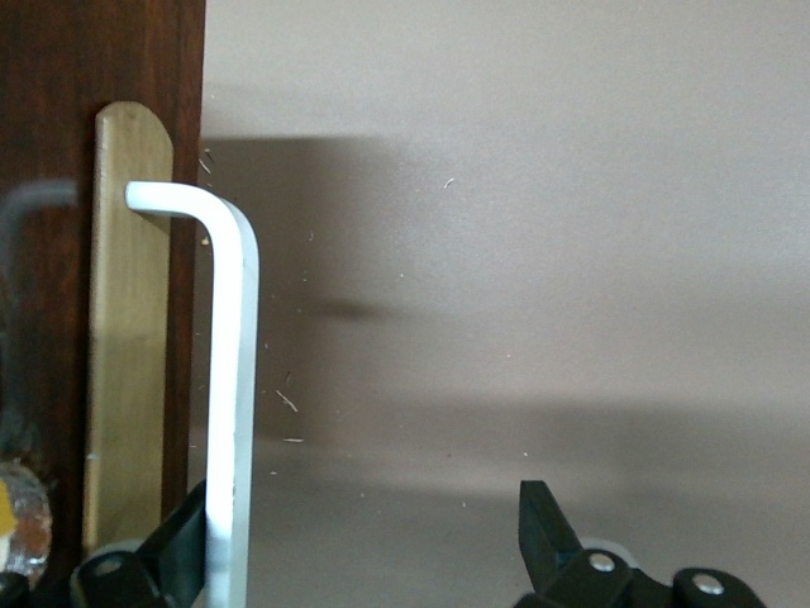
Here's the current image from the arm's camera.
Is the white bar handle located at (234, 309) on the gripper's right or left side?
Left.

